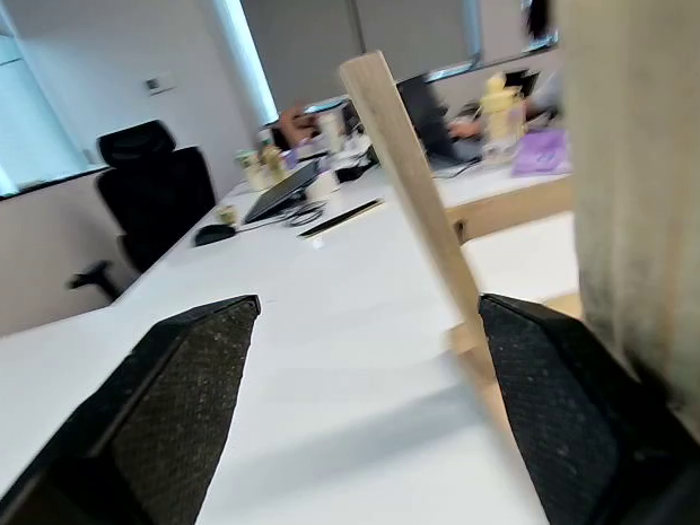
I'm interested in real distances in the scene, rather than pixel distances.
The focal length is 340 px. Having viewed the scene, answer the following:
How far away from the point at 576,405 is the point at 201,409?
6.9cm

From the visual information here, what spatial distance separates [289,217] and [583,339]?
84.5cm

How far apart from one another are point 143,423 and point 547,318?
7.5cm

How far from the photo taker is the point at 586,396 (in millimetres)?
53

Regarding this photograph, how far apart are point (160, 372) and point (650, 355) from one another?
0.085 m

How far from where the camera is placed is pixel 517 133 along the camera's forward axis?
73.0cm

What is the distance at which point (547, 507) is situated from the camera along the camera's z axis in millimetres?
63

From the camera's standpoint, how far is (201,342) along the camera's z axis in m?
0.070

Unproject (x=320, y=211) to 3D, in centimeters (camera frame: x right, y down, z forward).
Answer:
(-7.2, -12.3, 83.7)

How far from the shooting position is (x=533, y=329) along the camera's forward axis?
68 millimetres

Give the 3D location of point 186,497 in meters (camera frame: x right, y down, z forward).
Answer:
(-0.030, 0.043, 0.061)

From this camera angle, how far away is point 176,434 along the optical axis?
60 mm

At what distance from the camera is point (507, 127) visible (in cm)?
72.6

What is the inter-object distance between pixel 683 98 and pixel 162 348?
0.092 meters

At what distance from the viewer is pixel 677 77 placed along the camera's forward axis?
0.048 meters

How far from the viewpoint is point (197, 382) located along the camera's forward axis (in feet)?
0.220

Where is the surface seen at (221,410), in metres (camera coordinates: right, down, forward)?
(-0.029, 0.033, 0.076)
